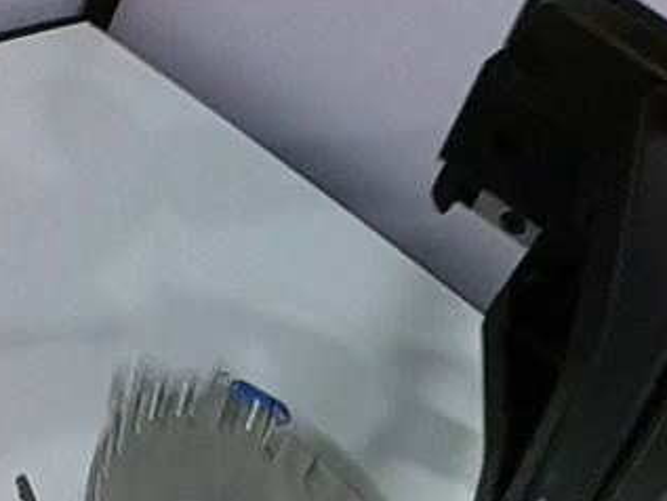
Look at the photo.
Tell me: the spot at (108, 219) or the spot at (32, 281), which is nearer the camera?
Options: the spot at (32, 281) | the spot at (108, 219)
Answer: the spot at (32, 281)
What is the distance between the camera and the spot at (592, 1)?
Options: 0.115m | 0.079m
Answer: 0.115m
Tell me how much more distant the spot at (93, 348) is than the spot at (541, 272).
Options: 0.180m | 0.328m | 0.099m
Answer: 0.328m
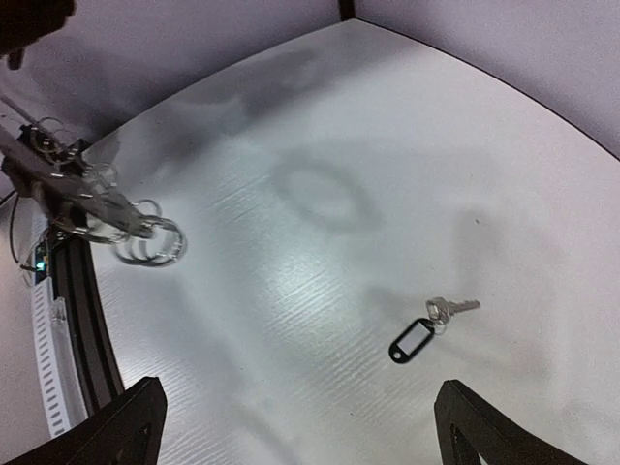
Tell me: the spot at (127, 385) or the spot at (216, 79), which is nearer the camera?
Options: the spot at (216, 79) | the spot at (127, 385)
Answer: the spot at (127, 385)
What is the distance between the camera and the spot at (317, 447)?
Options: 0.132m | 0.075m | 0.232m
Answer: 0.232m
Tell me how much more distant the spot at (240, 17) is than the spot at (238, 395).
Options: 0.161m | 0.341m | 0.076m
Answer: 0.341m
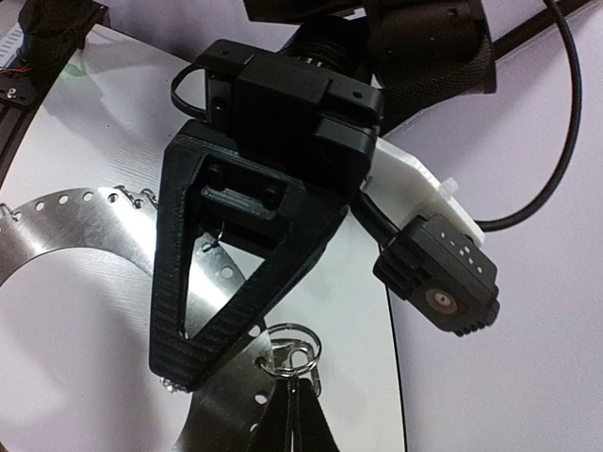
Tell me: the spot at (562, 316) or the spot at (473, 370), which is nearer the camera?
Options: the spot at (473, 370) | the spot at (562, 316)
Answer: the spot at (562, 316)
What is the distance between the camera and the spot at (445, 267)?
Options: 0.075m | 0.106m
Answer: 0.106m
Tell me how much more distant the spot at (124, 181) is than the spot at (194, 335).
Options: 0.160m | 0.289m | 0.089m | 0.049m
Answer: 0.289m
